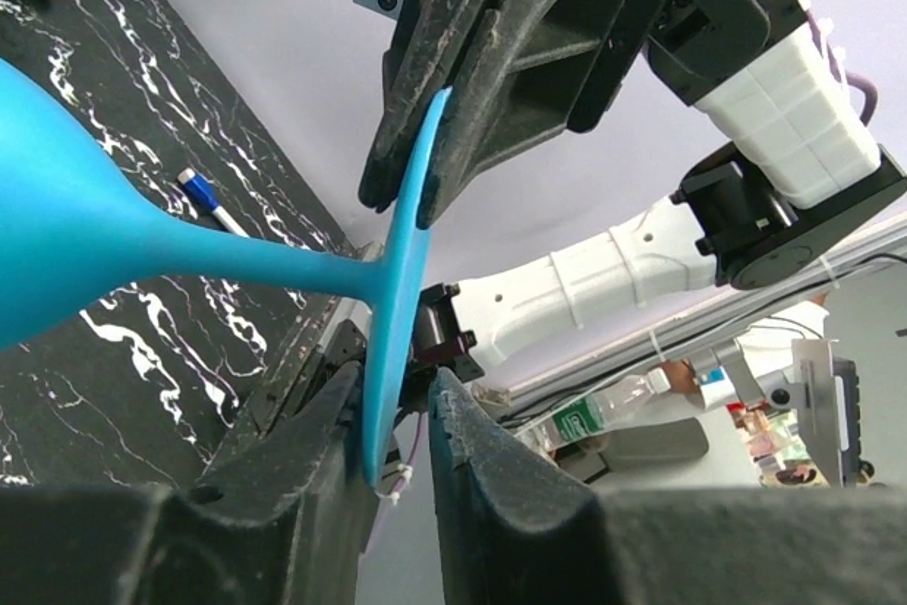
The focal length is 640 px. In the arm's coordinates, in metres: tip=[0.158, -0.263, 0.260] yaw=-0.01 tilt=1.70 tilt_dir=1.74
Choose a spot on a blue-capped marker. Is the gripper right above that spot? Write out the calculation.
Blue-capped marker: at (195, 185)
Spot straight below the gripper: left of the image
Gap right in the image ≈ 0.016 m
Gap up in the image ≈ 0.378 m
Image right, in the arm's axes = (cos(yaw), sin(yaw)) = (cos(-0.01), sin(-0.01)) = (1.000, -0.010)
Image up, in the arm's axes = (-sin(yaw), cos(yaw)) = (0.010, 1.000)
Move = gap right · image right + gap up · image up = 0.016 · (1.000, -0.010) + 0.378 · (0.010, 1.000) = (0.020, 0.378) m
Goal = tip + move = (0.158, -0.263) + (0.020, 0.378) = (0.178, 0.115) m
Length of the move = √(0.020² + 0.378²) = 0.379 m
Lined up (within 0.02 m)? 0.379 ≥ 0.02, so no
